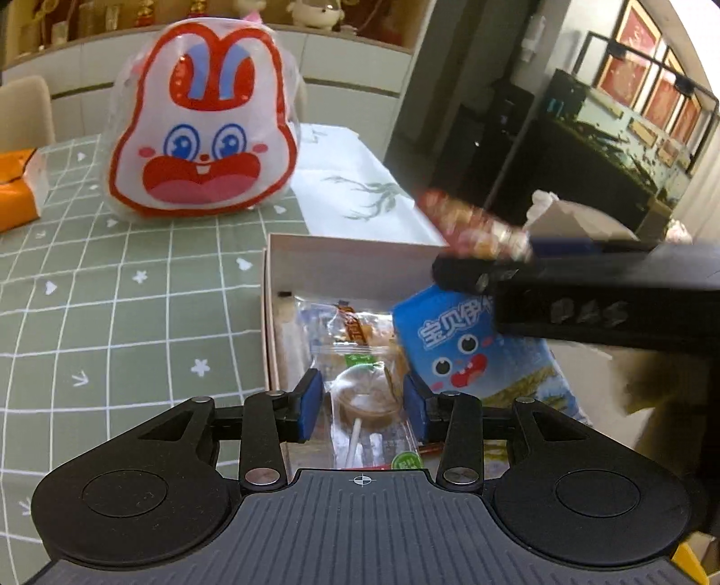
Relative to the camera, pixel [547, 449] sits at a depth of 63 mm.
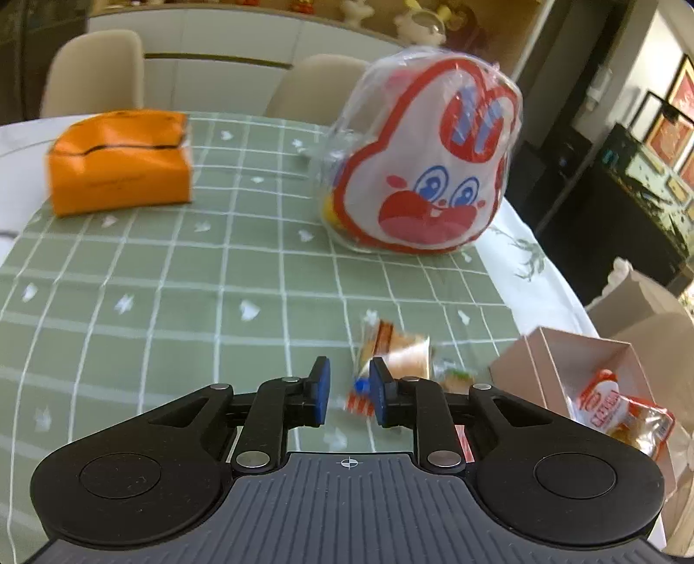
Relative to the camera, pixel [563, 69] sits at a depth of 1887 mm.
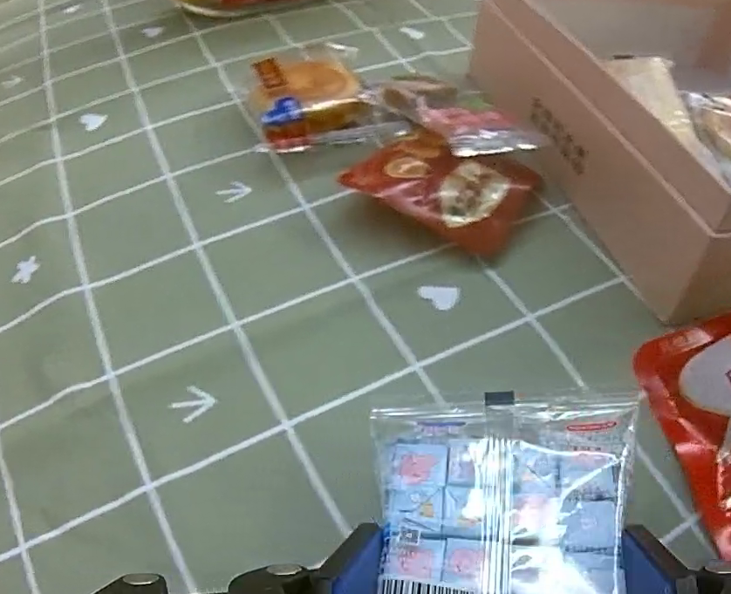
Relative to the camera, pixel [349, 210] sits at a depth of 282 mm.
